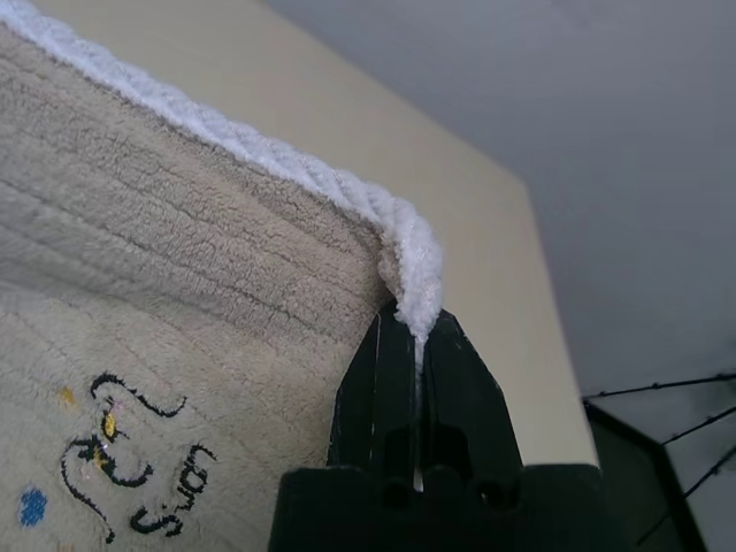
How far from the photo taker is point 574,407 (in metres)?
0.453

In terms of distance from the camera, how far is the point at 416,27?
74.9 cm

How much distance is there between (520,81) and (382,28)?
10.45 inches

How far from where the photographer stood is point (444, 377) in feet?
0.308

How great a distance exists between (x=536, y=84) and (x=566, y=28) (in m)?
0.100

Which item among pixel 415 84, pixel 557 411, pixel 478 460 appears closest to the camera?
pixel 478 460

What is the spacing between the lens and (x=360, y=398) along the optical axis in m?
0.091

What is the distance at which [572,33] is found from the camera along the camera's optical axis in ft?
2.430

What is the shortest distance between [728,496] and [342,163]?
6.760 ft

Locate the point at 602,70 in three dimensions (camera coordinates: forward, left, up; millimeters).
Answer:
(789, -426, 362)

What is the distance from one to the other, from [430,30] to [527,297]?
0.488 metres

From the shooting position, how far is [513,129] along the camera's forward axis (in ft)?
2.912

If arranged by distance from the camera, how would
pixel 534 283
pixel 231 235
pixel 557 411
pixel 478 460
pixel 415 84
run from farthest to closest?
pixel 415 84 → pixel 534 283 → pixel 557 411 → pixel 231 235 → pixel 478 460

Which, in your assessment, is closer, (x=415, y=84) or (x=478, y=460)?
(x=478, y=460)

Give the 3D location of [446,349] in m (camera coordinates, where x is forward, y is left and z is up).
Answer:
(0.103, -0.019, -0.017)

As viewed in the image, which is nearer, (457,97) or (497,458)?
(497,458)

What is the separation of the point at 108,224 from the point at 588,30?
829mm

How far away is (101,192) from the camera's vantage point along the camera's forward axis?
170 mm

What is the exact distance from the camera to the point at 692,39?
2.426 ft

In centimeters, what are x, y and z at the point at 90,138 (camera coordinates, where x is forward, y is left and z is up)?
(17.1, 10.3, 5.2)

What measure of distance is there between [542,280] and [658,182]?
1.879 feet

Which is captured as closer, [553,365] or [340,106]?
[553,365]

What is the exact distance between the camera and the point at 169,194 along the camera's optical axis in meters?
0.169
